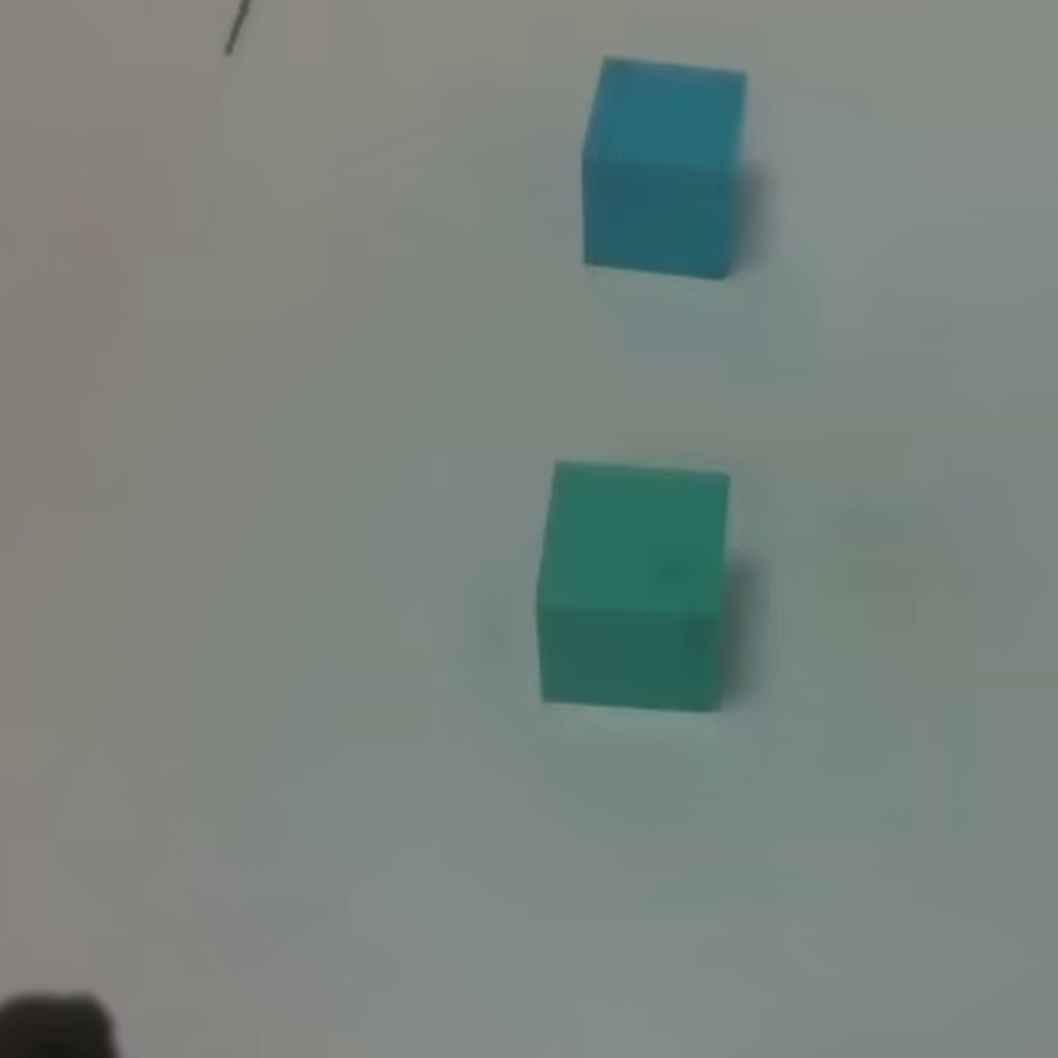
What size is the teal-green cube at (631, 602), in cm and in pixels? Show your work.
True size: about 5.4 cm
Opposite edges: (628, 706), (636, 469)
Size in pixels = sqrt((636 - 628)^2 + (706 - 469)^2) = 237 px
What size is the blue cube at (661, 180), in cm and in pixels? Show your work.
True size: about 5.6 cm
Opposite edges: (652, 272), (673, 64)
Size in pixels = sqrt((673 - 652)^2 + (272 - 64)^2) = 209 px
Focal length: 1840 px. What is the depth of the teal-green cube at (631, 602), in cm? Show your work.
Depth = focal length * true size / size in pixels = 1840 * 5.4 / 237 = 41.9 cm
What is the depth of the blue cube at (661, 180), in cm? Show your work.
Depth = focal length * true size / size in pixels = 1840 * 5.6 / 209 = 49.3 cm
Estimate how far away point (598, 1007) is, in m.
0.38
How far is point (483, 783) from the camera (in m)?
0.41
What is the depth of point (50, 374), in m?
0.47
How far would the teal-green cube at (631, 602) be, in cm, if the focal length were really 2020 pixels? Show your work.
Depth = focal length * true size / size in pixels = 2020 * 5.4 / 237 = 46.0 cm
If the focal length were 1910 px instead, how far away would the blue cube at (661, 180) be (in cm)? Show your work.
Depth = focal length * true size / size in pixels = 1910 * 5.6 / 209 = 51.2 cm
